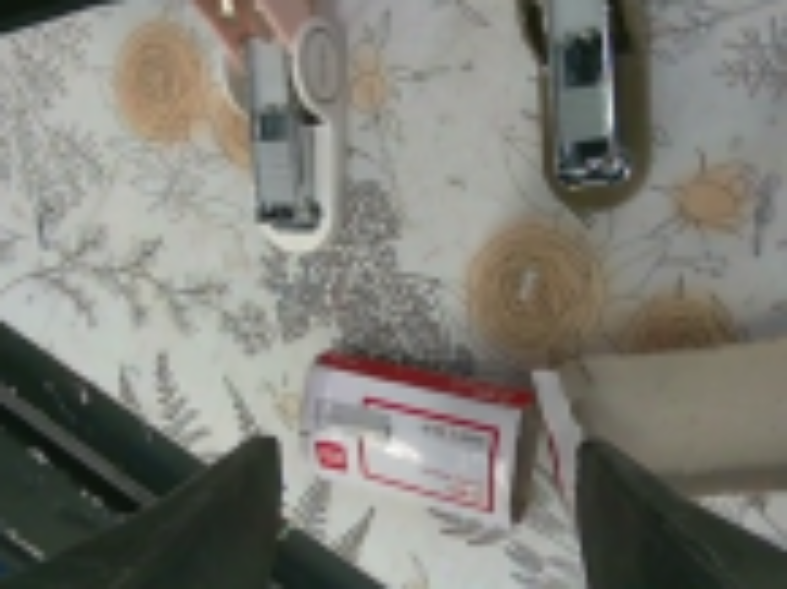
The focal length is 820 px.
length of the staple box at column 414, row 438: 7.0 centimetres.
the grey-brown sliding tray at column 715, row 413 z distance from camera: 21.3 centimetres.
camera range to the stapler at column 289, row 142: 23.4 centimetres.
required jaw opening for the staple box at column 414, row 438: 3.7 centimetres.
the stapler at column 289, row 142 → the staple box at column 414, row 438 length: 9.2 centimetres.
